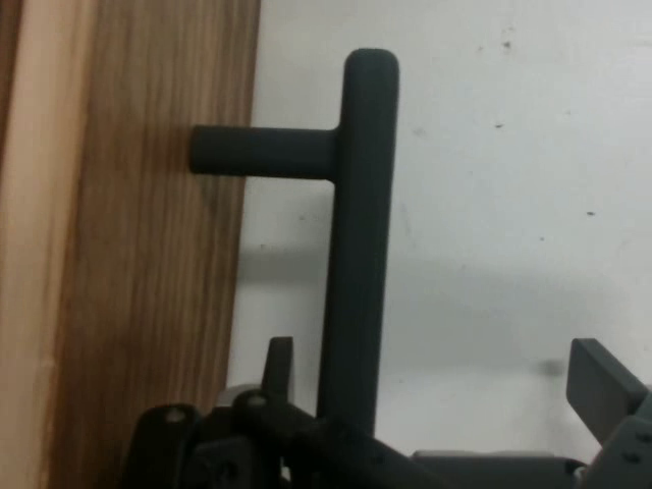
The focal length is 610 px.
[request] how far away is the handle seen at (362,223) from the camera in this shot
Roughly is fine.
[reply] I'd estimate 144 mm.
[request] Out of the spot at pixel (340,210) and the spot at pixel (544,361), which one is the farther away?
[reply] It would be the spot at pixel (544,361).
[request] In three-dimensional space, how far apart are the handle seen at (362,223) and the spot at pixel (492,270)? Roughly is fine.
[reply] Approximately 88 mm.
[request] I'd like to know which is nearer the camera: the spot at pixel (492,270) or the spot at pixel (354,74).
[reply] The spot at pixel (354,74) is nearer the lens.
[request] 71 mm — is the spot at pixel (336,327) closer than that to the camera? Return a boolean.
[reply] False
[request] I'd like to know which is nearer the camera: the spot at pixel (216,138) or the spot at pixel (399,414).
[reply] The spot at pixel (216,138) is the nearer one.
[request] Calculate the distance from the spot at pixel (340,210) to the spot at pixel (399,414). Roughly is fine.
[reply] It comes to 97 mm.
